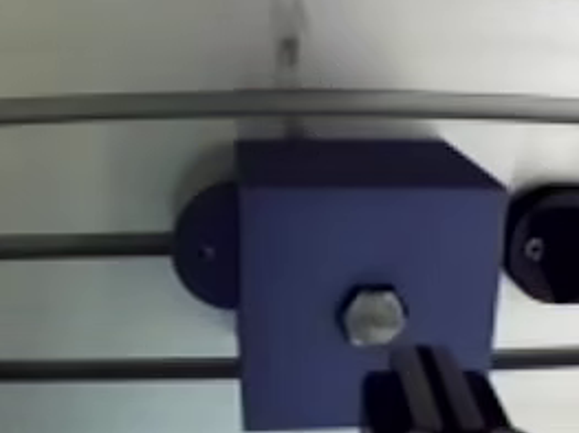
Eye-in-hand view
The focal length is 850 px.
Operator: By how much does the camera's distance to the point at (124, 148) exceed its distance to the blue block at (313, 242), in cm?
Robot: About 5.9 centimeters further away.
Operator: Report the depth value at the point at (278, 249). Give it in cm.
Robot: I'd say 23.1 centimeters.
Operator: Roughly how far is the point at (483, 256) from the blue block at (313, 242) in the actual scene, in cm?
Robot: 4.9 centimeters
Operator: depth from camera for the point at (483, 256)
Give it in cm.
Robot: 23.6 centimeters, roughly.
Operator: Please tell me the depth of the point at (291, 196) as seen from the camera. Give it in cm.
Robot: Maybe 22.8 centimeters.
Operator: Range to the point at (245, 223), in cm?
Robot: I'd estimate 22.8 centimeters.
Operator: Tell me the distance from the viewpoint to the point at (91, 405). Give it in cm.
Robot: 31.6 centimeters.
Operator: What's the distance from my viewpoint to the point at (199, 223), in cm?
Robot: The point at (199, 223) sits about 29.2 centimeters away.
